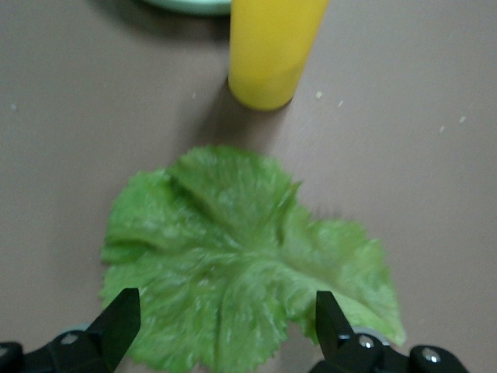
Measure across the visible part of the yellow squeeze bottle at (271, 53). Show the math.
True span ≈ 4.5 cm
Edge pixels: (230, 52), (307, 55)
Apparent span = √((307 - 230)² + (55 - 52)²) = 77 px
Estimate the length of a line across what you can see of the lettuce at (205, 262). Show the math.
True span ≈ 14.8 cm
Edge pixels: (104, 281), (365, 233)
Apparent span = √((365 - 104)² + (281 - 233)²) = 265 px
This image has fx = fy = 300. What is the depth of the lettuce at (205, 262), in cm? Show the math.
Distance from the camera = focal length × true span / apparent span = 300 × 14.8 / 265 = 16.8 cm
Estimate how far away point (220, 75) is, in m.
0.211
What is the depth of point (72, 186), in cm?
17.7
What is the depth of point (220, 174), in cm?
16.8
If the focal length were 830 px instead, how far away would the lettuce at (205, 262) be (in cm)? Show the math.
Distance from the camera = focal length × true span / apparent span = 830 × 14.8 / 265 = 46.4 cm
